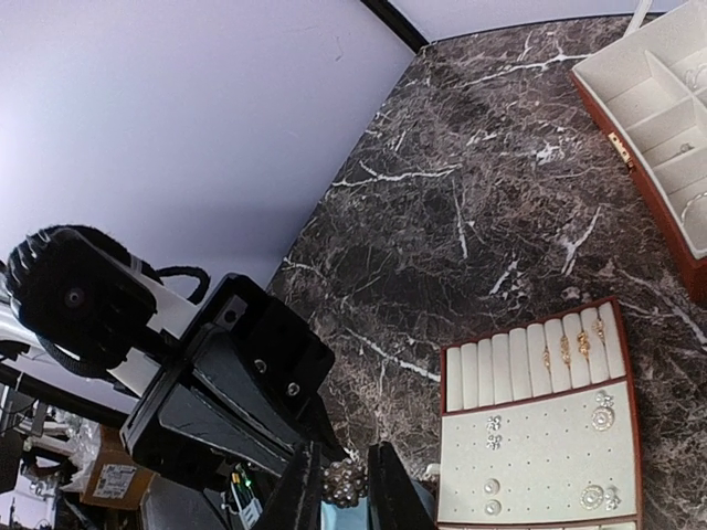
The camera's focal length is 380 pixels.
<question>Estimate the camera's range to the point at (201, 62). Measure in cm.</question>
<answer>55.1 centimetres</answer>
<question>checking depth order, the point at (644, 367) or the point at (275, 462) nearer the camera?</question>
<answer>the point at (275, 462)</answer>
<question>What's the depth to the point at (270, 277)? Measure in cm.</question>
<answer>72.9 centimetres</answer>
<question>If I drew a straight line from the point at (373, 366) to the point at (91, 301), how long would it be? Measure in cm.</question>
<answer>33.0 centimetres</answer>
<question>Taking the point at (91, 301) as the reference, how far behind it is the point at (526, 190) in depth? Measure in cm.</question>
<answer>23.7 centimetres</answer>
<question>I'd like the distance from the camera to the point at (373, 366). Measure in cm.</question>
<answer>40.2 centimetres</answer>
